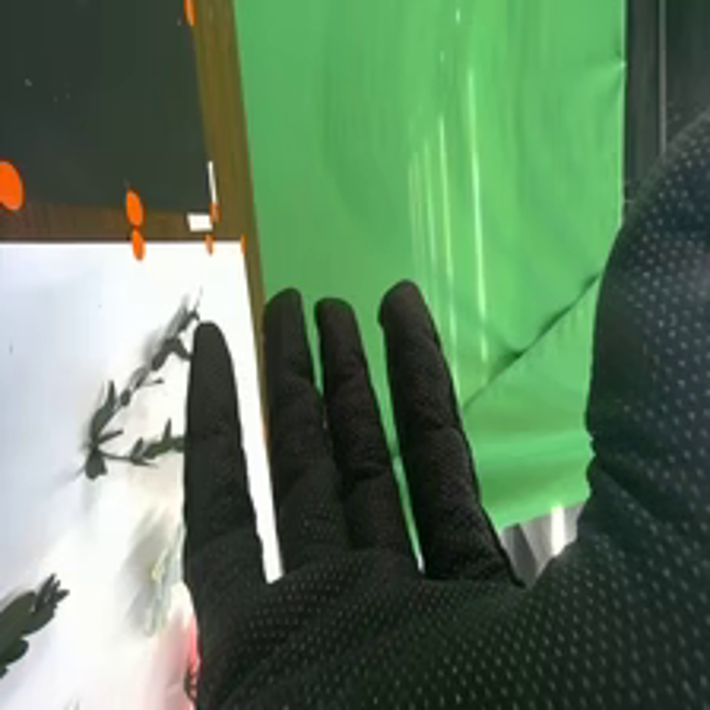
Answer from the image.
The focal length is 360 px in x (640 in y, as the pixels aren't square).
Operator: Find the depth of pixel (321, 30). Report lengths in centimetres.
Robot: I'd estimate 117.8 cm.
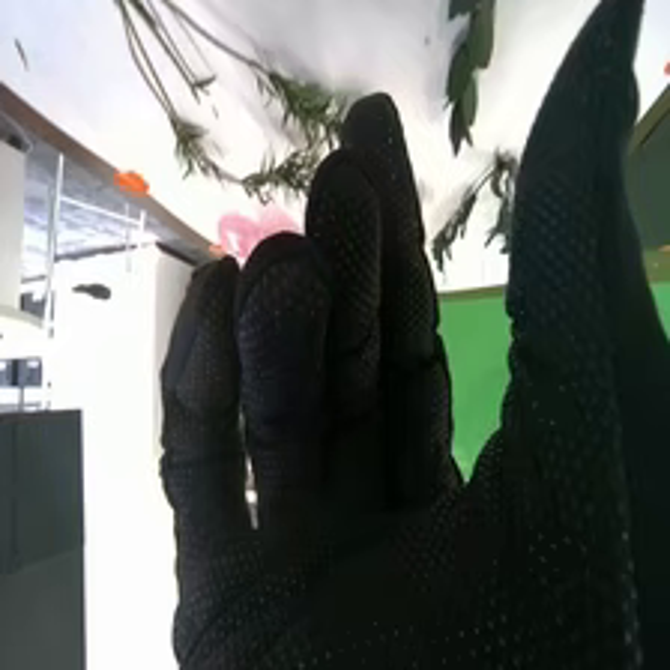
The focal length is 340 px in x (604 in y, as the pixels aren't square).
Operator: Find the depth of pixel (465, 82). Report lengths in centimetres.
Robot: I'd estimate 16.0 cm.
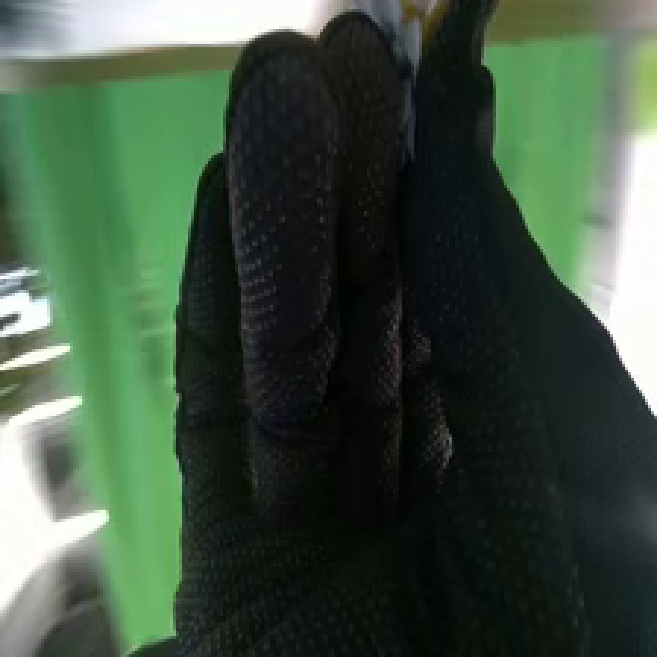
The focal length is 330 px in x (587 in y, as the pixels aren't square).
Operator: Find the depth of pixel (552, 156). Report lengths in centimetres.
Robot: I'd estimate 122.9 cm.
